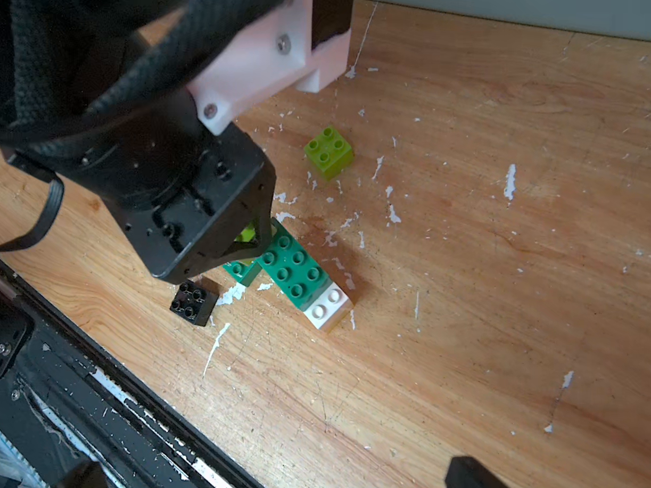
the loose lime brick @ column 328, row 152 width across:
3.5 cm
viewer distance to the loose lime brick @ column 328, row 152:
31.2 cm
